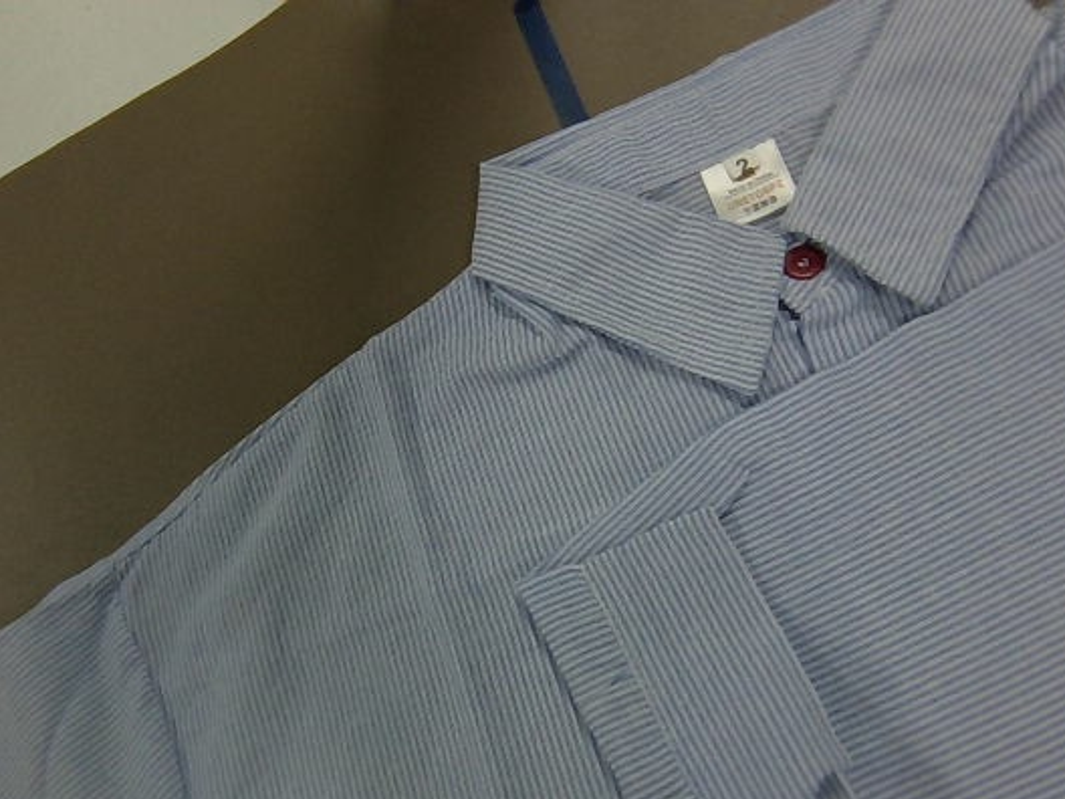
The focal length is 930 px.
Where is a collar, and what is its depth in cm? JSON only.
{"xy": [680, 283], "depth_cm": 30.8}
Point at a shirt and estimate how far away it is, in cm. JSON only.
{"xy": [323, 717], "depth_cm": 31.5}
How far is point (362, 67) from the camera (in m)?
0.373
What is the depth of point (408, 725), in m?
0.305
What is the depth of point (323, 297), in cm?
35.5
